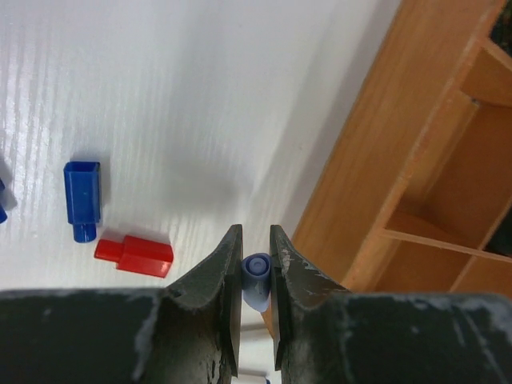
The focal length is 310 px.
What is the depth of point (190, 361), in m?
0.049
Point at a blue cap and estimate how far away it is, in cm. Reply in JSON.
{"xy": [81, 174], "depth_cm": 11.8}
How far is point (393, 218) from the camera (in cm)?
17.1
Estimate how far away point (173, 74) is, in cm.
12.5
